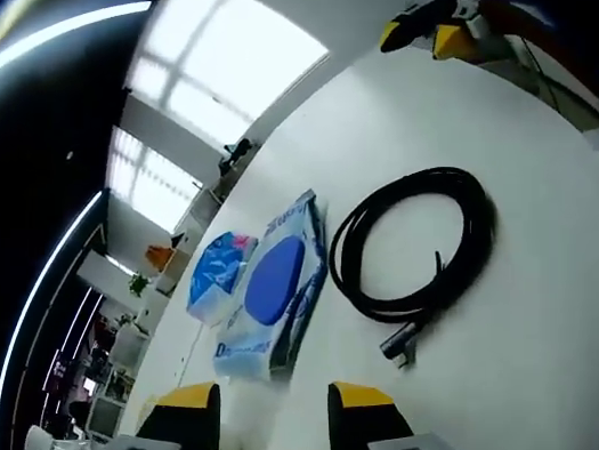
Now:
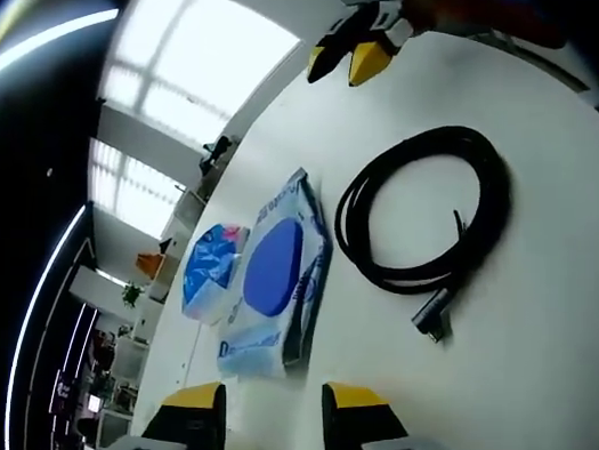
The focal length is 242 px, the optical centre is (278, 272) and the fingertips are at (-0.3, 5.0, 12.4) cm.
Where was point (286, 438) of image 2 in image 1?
[267, 434]
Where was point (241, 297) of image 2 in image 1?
[241, 304]
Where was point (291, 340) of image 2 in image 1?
[279, 349]
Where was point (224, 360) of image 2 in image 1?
[219, 360]
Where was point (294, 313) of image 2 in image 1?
[285, 325]
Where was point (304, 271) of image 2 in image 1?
[300, 287]
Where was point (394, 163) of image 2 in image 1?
[392, 197]
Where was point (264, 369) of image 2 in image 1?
[253, 372]
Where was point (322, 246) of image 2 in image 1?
[319, 267]
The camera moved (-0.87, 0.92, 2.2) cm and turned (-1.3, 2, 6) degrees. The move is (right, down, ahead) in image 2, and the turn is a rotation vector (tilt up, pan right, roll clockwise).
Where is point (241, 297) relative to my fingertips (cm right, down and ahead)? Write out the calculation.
Match in image 1: (241, 304)
Lens distortion: small
Corrected for the turn = (241, 304) rotated by (1.3, -2, -6) degrees = (236, 303)
Disparity in y = 303 - 297 = 6 px, too small to triangulate
Depth ≈ 26.5 cm
Right of the camera ≈ -4.2 cm
Down from the camera ≈ 2.8 cm
From the fingertips = (right, down, depth) - fingertips = (-4.2, 2.8, 26.5) - (-0.3, 5.0, 12.4) = (-3.9, -2.2, 14.1) cm
Would closing now pinch that exact spot? no
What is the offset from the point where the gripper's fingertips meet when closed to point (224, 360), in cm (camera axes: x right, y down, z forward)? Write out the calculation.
Match in image 1: (219, 360)
Lens distortion: small
Corrected for the turn = (219, 360) rotated by (1.3, -2, -6) degrees = (220, 361)
Disparity in x = 220 - 224 = -4 px, too small to triangulate
Depth ≈ 22.4 cm
Right of the camera ≈ -5.4 cm
Down from the camera ≈ 8.7 cm
From the fingertips = (right, down, depth) - fingertips = (-5.4, 8.7, 22.4) - (-0.3, 5.0, 12.4) = (-5.1, 3.7, 10.0) cm
Would closing now pinch that exact spot? no
